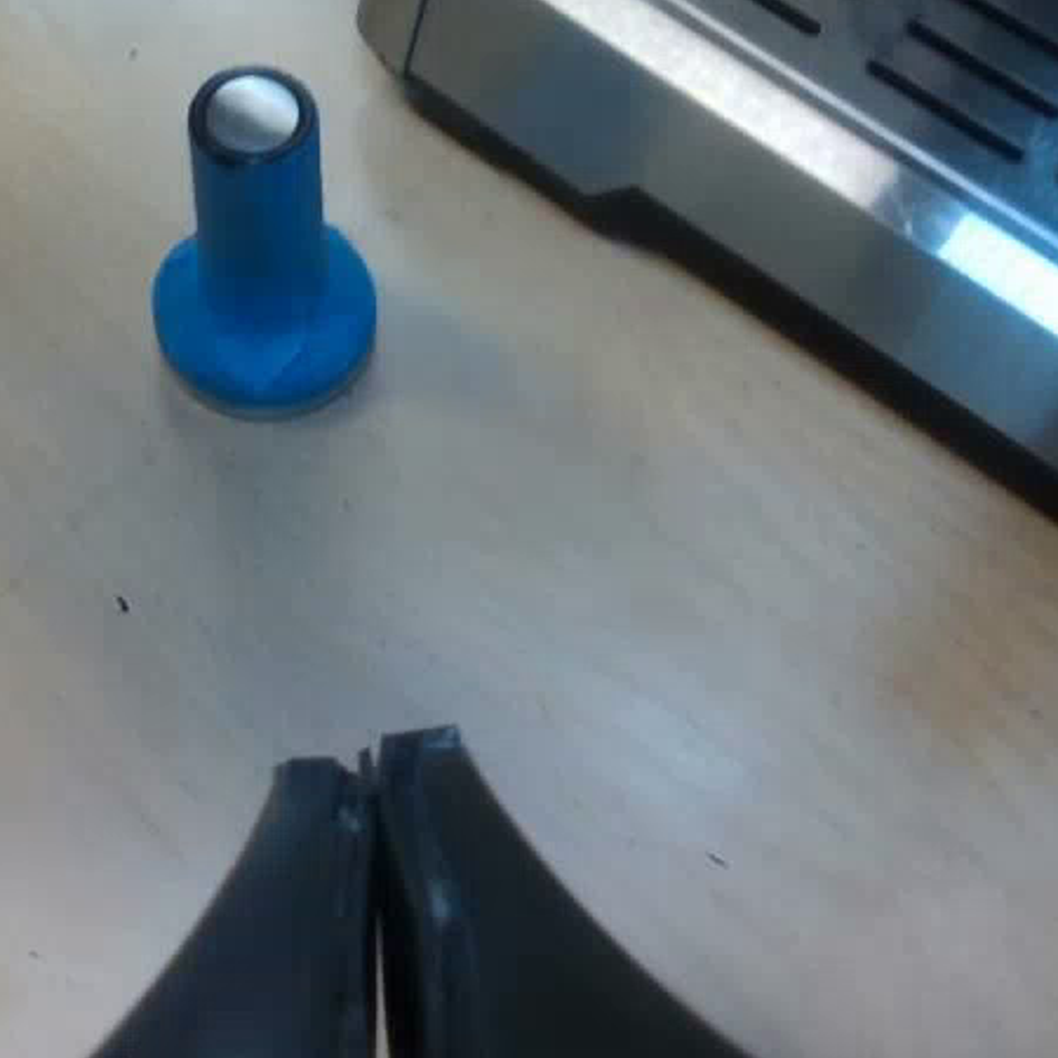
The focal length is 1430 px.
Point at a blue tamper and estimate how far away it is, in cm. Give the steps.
Pixel: (264, 302)
Endpoints: (264, 69), (264, 414)
Span in the image = 414 − 69 = 345 px
True span ≈ 7.4 cm
Distance = focal length × true span ÷ span in the image = 1430 × 7.4 ÷ 345 = 30.7 cm
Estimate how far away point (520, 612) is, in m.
0.302
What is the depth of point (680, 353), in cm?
33.2
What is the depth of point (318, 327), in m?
0.310
